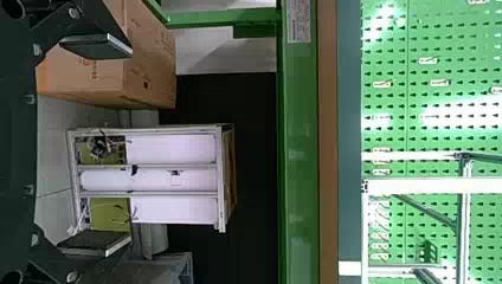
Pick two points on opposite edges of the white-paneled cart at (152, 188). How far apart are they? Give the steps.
Real size ≈ 33.0 cm
Edges: (151, 130), (153, 223)
Apparent size = √((153 - 151)² + (223 - 130)²) = 93 px
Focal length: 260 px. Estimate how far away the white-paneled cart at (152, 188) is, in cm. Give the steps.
Depth = focal length × real size / apparent size = 260 × 33.0 / 93 = 92.3 cm
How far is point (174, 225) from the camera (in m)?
1.279
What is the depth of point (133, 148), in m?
0.875
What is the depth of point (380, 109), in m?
1.158
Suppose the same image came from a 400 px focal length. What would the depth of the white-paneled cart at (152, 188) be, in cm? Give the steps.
Depth = focal length × real size / apparent size = 400 × 33.0 / 93 = 141.9 cm
